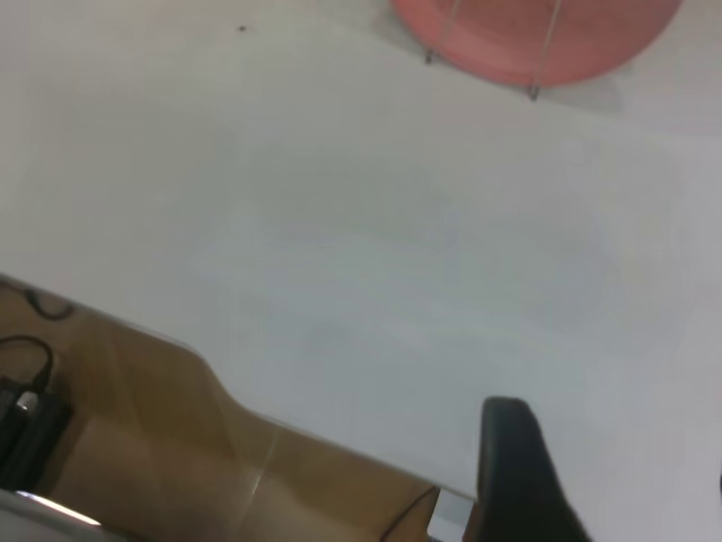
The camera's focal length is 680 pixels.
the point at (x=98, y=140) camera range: 493 millimeters
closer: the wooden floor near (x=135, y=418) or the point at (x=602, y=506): The point at (x=602, y=506)
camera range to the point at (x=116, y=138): 495 millimeters
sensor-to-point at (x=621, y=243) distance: 486 millimeters
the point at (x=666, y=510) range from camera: 425 millimeters
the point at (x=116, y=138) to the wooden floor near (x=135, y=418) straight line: 1007 millimeters
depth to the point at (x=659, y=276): 478 millimeters
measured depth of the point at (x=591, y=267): 478 millimeters
